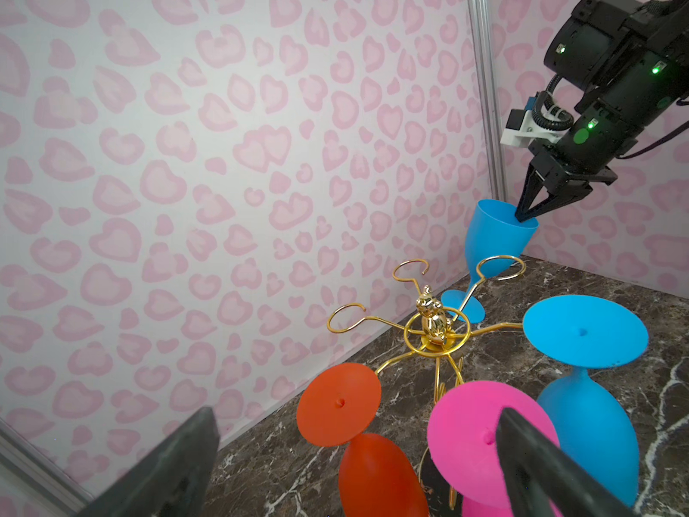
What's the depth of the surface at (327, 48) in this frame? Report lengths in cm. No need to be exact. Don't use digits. Sixty centimetres
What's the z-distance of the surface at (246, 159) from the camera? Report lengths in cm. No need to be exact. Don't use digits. Fifty-eight centimetres
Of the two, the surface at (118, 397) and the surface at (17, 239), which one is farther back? The surface at (118, 397)
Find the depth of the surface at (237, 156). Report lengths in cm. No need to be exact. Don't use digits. Fifty-seven centimetres
